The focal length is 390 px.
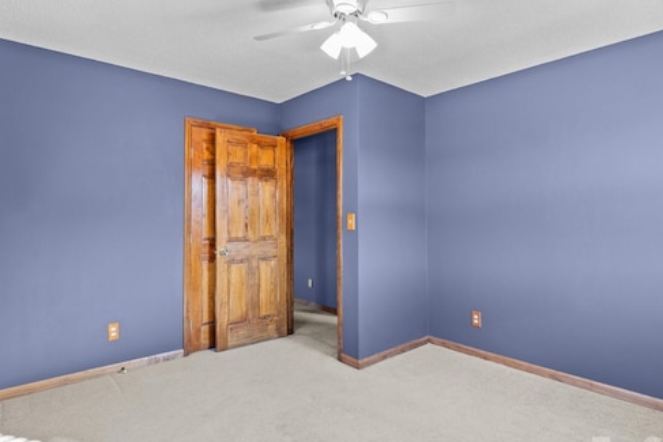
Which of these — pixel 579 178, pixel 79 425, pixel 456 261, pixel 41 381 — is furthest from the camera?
pixel 456 261

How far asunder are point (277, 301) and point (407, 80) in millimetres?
2529

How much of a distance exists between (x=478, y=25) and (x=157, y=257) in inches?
120

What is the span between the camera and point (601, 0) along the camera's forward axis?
8.08 feet

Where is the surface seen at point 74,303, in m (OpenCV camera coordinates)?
(-1.99, 0.64, 2.86)

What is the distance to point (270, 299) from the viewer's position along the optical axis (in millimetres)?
4082

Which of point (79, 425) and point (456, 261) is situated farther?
point (456, 261)

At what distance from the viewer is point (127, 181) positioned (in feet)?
10.4

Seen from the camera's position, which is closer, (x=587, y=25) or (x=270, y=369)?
(x=587, y=25)

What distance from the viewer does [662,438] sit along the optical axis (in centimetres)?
243

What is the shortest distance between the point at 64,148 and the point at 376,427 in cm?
296

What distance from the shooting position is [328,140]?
214 inches

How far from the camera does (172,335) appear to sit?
342 centimetres

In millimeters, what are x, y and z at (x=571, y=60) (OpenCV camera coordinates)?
(1822, -1232, 3229)

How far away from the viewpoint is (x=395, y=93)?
3.83 meters

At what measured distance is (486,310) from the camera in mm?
3694

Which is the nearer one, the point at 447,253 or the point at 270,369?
the point at 270,369

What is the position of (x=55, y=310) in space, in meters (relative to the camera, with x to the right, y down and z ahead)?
(-2.08, 0.68, 2.77)

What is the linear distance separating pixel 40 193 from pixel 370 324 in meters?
2.84

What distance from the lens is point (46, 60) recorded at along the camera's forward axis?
2.77 metres

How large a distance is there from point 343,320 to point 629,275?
2118mm

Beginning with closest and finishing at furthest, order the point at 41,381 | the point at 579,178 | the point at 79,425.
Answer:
the point at 79,425
the point at 41,381
the point at 579,178

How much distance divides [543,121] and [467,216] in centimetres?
101
